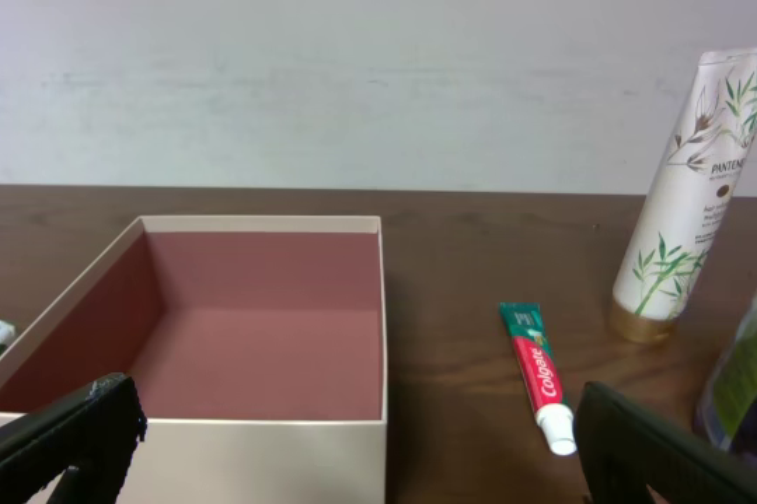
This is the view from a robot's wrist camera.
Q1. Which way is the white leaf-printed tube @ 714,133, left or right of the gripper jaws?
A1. My answer: right.

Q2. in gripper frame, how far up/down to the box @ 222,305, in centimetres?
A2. The up/down offset of the box @ 222,305 from the tool axis, in the gripper's own frame, is 13.8 centimetres down.

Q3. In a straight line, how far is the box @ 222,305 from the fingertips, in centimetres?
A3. It's 32.2 centimetres.

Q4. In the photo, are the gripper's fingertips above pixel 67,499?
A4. Yes.

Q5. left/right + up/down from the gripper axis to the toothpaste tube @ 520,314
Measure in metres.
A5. Go 0.137 metres to the right and 0.131 metres down.

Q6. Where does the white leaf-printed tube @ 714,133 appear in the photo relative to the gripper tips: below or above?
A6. In the photo, the white leaf-printed tube @ 714,133 is above the gripper tips.

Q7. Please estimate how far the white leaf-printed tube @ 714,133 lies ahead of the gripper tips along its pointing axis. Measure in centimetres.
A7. About 20.6 centimetres.

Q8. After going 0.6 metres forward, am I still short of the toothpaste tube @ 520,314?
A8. No.

